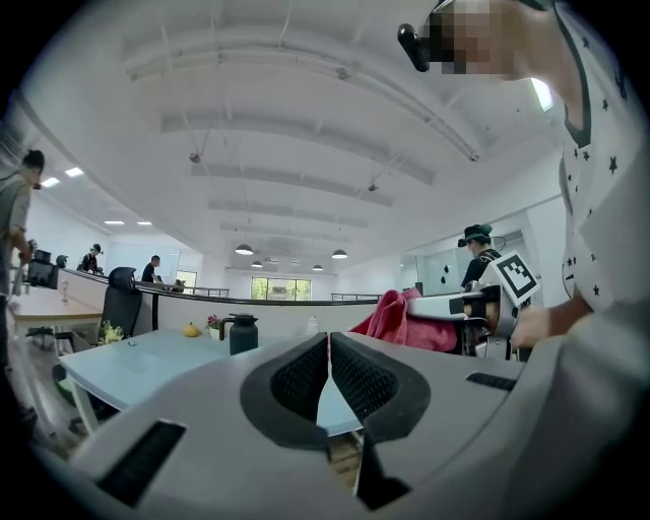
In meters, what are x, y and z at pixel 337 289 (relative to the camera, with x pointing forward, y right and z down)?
(6.969, 0.585, 1.494)

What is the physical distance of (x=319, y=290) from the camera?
639.1cm

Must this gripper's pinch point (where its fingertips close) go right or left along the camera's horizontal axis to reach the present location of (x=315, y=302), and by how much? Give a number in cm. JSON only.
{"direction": "left", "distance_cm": 8.4}

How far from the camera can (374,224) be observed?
5498 mm

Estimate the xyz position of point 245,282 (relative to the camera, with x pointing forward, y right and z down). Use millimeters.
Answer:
(6061, -3395, 1075)

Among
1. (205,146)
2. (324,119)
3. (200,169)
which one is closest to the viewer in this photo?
(324,119)

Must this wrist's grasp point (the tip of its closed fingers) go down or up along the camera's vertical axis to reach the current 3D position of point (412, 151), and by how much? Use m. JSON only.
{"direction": "up", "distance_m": 2.100}

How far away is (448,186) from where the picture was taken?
2793mm

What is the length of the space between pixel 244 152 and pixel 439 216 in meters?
4.504

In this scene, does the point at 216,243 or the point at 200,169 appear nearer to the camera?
the point at 200,169

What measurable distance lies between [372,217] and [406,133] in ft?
10.908

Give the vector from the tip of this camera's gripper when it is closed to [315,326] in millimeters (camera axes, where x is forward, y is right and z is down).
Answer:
(841, -71, 398)

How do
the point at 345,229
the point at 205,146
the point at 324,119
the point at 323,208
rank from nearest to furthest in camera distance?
1. the point at 324,119
2. the point at 205,146
3. the point at 323,208
4. the point at 345,229

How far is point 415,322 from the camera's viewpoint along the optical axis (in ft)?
0.590

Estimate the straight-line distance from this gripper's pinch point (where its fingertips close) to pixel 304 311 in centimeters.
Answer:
104.6

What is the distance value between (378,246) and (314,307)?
4558 mm

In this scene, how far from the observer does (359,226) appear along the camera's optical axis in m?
5.533

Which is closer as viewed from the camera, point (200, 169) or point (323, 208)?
point (200, 169)

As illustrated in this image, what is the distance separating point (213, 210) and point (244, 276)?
2.995 metres

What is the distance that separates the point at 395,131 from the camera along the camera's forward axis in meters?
2.027

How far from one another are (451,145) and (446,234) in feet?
5.944

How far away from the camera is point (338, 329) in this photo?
1.135 m

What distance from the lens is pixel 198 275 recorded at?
169.10 inches

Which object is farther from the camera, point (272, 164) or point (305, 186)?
point (305, 186)

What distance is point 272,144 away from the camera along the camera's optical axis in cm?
246.2

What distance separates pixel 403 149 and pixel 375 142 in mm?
585

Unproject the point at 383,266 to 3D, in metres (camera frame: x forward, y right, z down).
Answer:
(5.041, 1.993, 0.305)
